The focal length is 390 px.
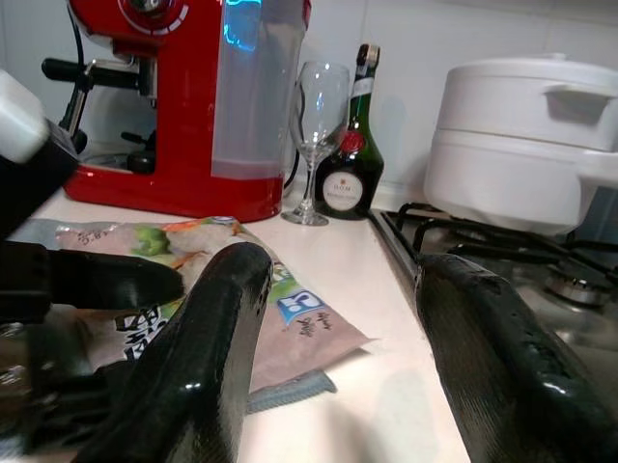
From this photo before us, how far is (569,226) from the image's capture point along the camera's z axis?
429mm

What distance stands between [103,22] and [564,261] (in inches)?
20.51

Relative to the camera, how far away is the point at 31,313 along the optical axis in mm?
141

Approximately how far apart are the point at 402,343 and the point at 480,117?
30.1 centimetres

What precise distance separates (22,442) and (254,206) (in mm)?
368

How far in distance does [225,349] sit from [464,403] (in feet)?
0.163

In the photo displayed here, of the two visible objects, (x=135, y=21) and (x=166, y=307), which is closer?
(x=166, y=307)

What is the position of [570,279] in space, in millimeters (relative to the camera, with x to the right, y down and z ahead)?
(221, 46, 325)

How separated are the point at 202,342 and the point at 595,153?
0.468 metres

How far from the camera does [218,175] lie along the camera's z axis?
458 millimetres

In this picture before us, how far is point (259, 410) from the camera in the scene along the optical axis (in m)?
0.166

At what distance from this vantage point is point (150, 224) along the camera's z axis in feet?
0.939

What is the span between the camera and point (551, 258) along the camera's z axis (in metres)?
0.336

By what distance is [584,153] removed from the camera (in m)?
0.399

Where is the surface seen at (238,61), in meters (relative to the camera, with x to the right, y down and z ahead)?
(-0.077, -0.182, 0.431)

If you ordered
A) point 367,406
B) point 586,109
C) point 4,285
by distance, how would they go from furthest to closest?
point 586,109 > point 367,406 > point 4,285

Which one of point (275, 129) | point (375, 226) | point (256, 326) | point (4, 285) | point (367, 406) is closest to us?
point (256, 326)

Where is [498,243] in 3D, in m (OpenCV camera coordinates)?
(0.223, 0.022, 0.452)

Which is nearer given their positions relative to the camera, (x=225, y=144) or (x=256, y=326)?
(x=256, y=326)

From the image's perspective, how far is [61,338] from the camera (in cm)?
18.5

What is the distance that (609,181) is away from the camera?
389 mm

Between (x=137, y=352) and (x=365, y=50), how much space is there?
1.650ft

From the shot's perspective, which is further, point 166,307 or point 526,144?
point 526,144
